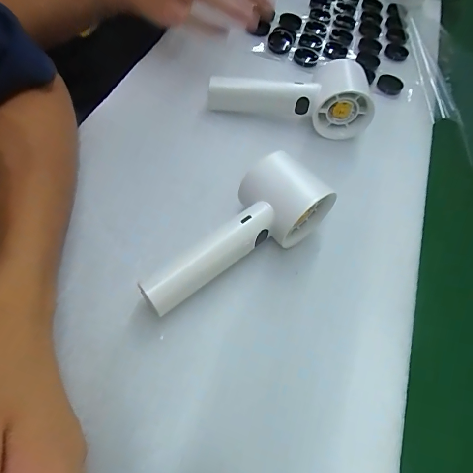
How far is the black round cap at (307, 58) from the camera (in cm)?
44.4
